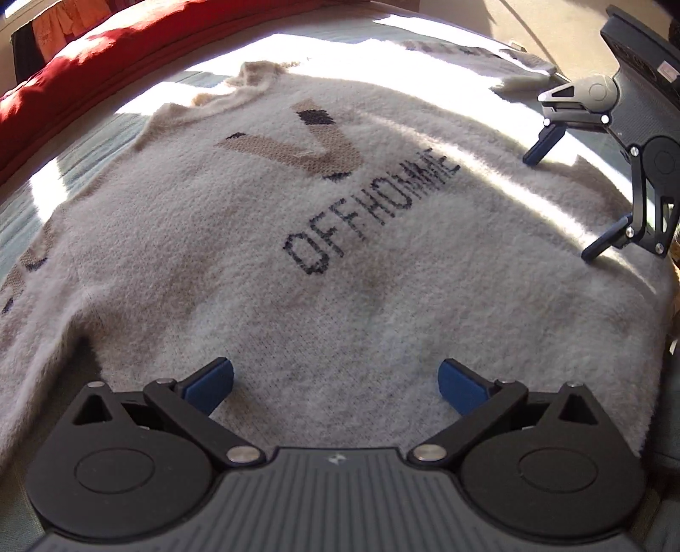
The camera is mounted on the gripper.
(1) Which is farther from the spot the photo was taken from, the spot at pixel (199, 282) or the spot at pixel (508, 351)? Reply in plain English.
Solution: The spot at pixel (199, 282) sits farther back.
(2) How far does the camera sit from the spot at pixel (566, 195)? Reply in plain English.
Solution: 22.1 centimeters.
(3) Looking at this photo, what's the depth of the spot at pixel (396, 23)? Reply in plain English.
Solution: 50.4 centimeters or so.
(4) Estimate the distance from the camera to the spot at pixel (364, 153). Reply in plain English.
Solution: About 23.3 centimeters.
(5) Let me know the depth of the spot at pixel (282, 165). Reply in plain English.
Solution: That's 22.7 centimeters.
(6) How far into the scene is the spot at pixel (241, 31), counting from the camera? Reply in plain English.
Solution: 47.9 centimeters, roughly.
